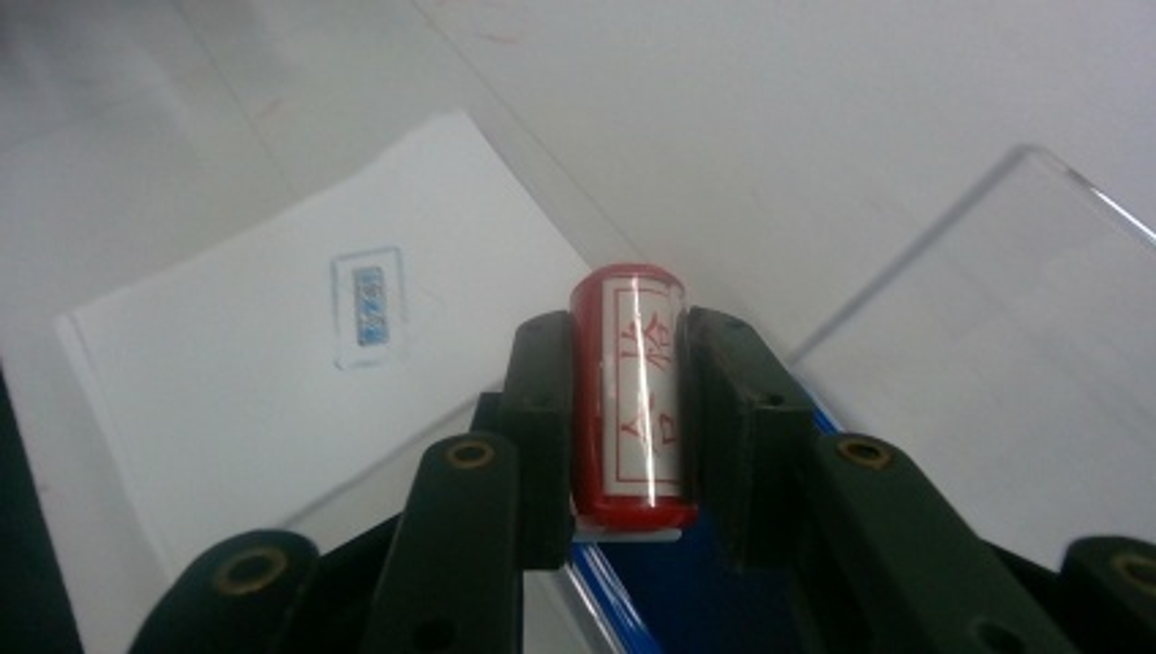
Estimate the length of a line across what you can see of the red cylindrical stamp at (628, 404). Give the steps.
Real size ≈ 4.1 cm
Edge pixels: (622, 265), (635, 529)
Apparent size = √((635 - 622)² + (529 - 265)²) = 264 px
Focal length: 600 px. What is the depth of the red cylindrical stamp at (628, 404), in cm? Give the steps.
Depth = focal length × real size / apparent size = 600 × 4.1 / 264 = 9.3 cm
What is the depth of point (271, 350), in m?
0.193
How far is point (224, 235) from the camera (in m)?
0.216
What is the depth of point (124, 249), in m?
0.213
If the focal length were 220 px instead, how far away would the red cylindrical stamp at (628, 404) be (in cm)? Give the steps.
Depth = focal length × real size / apparent size = 220 × 4.1 / 264 = 3.4 cm
